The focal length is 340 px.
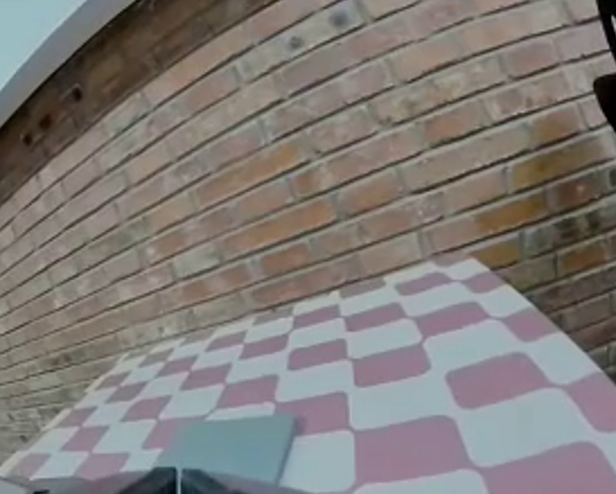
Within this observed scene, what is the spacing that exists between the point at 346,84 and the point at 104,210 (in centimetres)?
56.1

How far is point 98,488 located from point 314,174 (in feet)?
2.003

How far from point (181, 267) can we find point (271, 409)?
0.426 metres

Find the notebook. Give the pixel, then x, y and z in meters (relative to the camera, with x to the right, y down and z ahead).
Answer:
[233, 445], at (-0.064, 0.199, 0.304)

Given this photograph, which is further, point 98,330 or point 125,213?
point 98,330

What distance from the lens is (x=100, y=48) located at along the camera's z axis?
0.601 metres

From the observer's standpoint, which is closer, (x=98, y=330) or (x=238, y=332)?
(x=238, y=332)

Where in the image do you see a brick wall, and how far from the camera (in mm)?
(357, 150), 626 mm

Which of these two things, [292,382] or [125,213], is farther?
[125,213]

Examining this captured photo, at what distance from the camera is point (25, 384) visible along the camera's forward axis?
0.837 meters

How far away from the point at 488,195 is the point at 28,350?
1272mm

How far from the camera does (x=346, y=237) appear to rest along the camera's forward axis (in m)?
0.658

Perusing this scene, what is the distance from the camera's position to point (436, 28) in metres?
0.574

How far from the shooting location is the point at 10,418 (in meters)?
0.899

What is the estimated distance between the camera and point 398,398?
329mm

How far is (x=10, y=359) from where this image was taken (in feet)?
2.695

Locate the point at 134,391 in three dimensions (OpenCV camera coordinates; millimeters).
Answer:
(-296, 258, 514)

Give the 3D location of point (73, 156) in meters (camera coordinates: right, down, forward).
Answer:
(-0.519, -0.231, 0.658)

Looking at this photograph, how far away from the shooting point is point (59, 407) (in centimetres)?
83.6
